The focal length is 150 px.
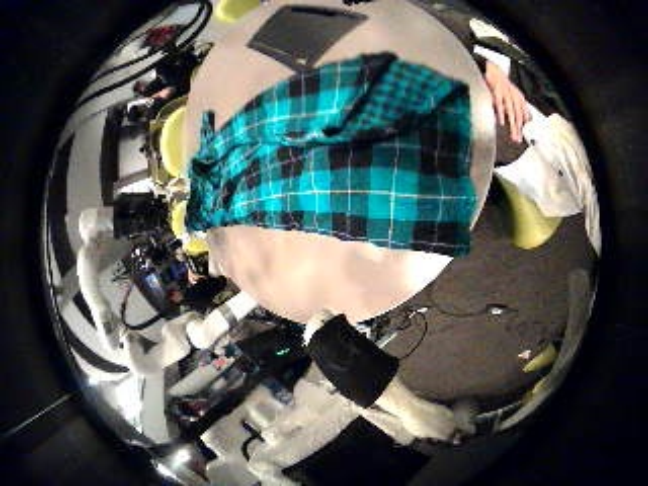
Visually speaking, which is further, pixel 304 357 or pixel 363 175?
pixel 304 357

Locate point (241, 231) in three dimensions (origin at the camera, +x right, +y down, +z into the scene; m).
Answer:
(-0.186, -0.017, 0.349)

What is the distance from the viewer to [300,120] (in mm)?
142

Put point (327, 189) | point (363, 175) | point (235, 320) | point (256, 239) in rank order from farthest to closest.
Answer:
point (235, 320)
point (256, 239)
point (327, 189)
point (363, 175)

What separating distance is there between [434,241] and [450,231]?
0.017 meters

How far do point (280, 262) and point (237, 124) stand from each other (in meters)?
0.260

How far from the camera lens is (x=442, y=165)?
10.0cm

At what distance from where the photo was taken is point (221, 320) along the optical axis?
0.481 metres

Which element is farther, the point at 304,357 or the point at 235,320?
the point at 235,320

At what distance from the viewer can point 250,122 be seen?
0.174 metres

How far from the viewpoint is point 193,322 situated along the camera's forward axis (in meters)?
0.422

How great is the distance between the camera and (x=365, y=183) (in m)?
0.131

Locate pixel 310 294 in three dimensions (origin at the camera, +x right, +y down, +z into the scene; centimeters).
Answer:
(-1.5, 10.8, 28.7)

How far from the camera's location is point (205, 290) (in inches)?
51.47

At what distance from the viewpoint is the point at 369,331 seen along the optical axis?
12.46 inches

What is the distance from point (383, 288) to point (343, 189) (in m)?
0.142

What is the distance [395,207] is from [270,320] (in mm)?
700

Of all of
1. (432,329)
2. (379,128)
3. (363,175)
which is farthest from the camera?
(432,329)

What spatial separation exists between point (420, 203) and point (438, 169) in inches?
1.39

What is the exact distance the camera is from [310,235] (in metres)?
0.232

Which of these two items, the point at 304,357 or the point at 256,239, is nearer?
the point at 256,239

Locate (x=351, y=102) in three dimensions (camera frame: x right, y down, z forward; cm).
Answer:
(2.8, -11.8, 10.2)

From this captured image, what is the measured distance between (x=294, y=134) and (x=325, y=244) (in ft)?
0.486
